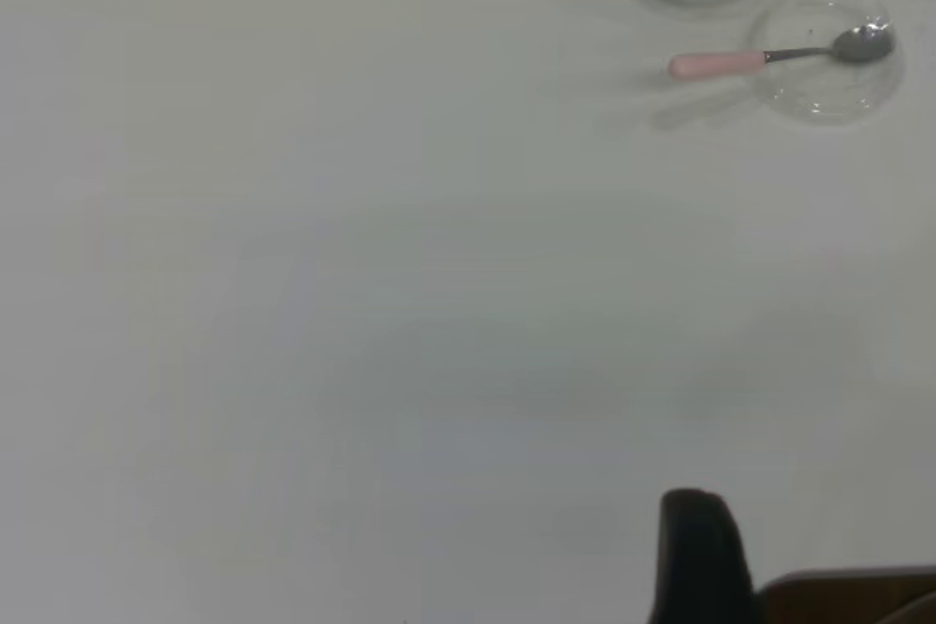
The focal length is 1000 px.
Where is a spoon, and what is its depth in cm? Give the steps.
Position in the image: (867, 43)
Endpoints: (674, 75), (893, 39)
Size in pixels = √((893 − 674)² + (75 − 39)²) = 222 px
Actual size ≈ 12.8 cm
Depth = focal length × actual size ÷ size in pixels = 1000 × 12.8 ÷ 222 = 57.7 cm
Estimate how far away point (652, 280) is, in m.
0.52
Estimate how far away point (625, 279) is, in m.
0.52
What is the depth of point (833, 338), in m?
0.50
